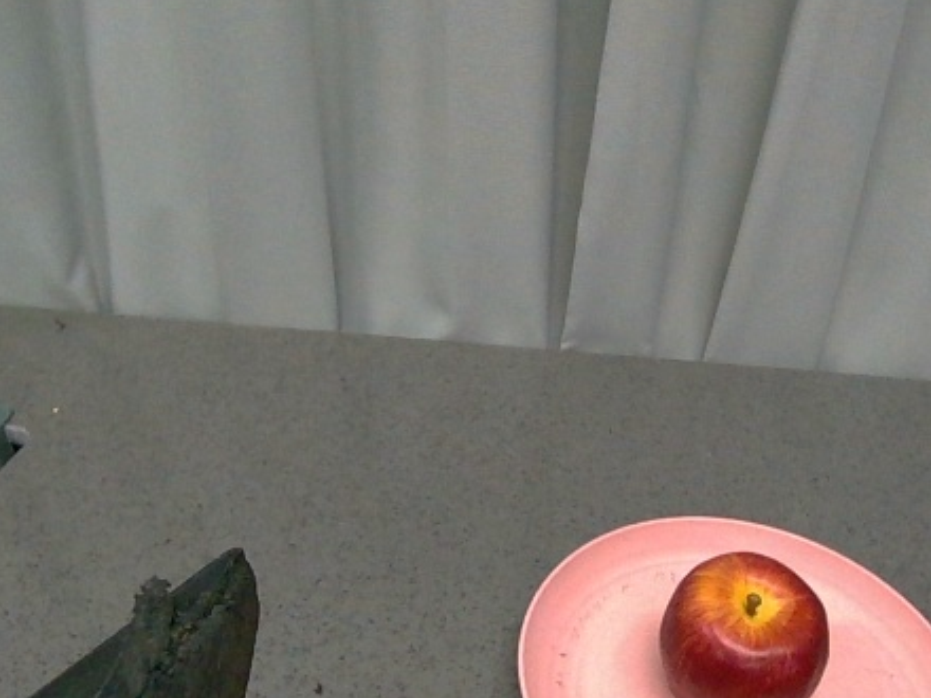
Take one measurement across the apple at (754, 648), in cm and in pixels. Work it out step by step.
Actual size ≈ 7.4 cm
Edge pixels: (667, 605), (817, 680)
Size in pixels = sqrt((817 - 667)^2 + (680 - 605)^2) = 168 px
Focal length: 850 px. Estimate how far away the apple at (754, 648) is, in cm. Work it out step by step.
Distance from the camera = focal length * actual size / size in pixels = 850 * 7.4 / 168 = 37.4 cm
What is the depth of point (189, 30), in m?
0.628
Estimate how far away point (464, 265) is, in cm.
71.3
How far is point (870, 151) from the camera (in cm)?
63.3
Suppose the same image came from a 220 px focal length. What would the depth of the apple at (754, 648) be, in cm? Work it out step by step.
Distance from the camera = focal length * actual size / size in pixels = 220 * 7.4 / 168 = 9.7 cm
